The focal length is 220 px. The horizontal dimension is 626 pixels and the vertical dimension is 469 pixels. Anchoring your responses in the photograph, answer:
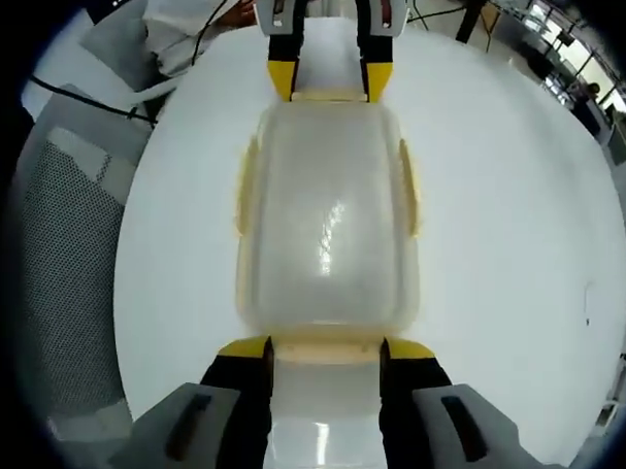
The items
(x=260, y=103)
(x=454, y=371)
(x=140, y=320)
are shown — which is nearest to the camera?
(x=454, y=371)

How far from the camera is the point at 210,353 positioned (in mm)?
128

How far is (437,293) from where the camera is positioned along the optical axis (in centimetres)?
12.7

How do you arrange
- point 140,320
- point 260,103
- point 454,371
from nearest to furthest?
point 454,371 < point 140,320 < point 260,103

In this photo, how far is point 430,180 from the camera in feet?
0.479

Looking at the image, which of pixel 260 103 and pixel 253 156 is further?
pixel 260 103

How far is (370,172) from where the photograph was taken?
14.3 cm

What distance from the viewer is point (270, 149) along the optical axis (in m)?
0.153

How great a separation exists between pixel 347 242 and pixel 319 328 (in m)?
0.054

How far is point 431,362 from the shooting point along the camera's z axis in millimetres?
70

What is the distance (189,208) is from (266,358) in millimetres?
131

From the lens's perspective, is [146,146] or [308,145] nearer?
[308,145]

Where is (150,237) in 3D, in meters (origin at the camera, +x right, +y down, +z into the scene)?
(-0.144, 0.001, 0.154)

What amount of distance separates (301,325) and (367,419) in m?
0.088

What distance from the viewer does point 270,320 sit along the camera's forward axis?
0.123m

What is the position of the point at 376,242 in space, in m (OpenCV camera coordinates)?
(0.039, 0.005, 0.130)

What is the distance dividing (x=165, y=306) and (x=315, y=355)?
12.3cm

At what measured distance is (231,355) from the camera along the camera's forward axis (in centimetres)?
8.2

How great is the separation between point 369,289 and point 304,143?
111 mm

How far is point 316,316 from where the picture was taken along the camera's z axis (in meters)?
0.122

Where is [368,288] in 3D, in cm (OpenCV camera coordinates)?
(3.3, 3.2, 12.3)

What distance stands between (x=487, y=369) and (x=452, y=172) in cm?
16.5
